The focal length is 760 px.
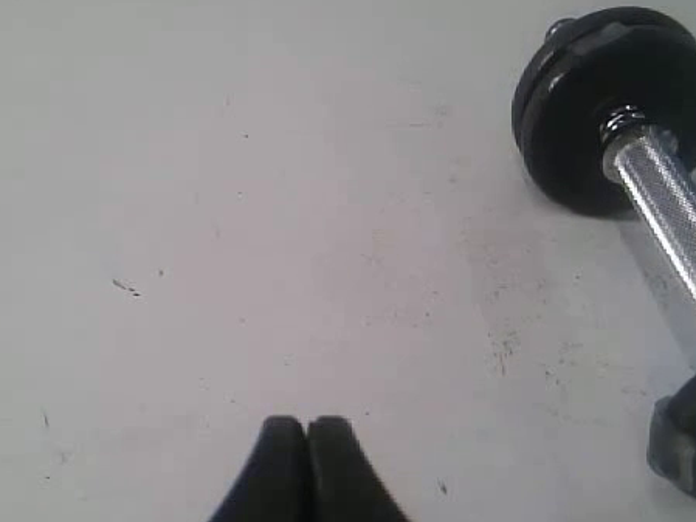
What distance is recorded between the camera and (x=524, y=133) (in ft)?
1.192

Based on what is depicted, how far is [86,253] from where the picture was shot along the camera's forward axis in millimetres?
310

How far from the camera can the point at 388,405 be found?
0.905 ft

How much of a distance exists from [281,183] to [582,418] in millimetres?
172

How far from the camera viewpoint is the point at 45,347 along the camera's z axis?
270 mm

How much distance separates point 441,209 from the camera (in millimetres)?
372

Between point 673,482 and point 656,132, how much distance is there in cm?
15.8

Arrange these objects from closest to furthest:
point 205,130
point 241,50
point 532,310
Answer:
point 532,310 < point 205,130 < point 241,50

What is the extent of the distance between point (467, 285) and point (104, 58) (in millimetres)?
253

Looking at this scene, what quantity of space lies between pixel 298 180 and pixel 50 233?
0.392ft

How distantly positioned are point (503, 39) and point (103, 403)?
389mm

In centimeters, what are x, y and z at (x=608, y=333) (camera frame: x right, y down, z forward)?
(10.7, 3.0, 32.4)

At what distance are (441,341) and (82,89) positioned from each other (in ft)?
0.792

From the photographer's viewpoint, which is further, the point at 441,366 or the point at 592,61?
the point at 592,61

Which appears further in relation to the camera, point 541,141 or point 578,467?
point 541,141

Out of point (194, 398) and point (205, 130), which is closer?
point (194, 398)

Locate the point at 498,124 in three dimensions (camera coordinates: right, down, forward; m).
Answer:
(0.085, -0.078, 0.444)

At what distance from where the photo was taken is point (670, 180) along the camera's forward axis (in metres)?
0.331

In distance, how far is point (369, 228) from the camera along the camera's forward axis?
0.353m

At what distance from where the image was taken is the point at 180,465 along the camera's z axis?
243 mm

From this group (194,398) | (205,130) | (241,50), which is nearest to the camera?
(194,398)

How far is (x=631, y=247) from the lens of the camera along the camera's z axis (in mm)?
373

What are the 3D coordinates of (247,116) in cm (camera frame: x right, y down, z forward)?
(-5.4, -7.8, 41.0)
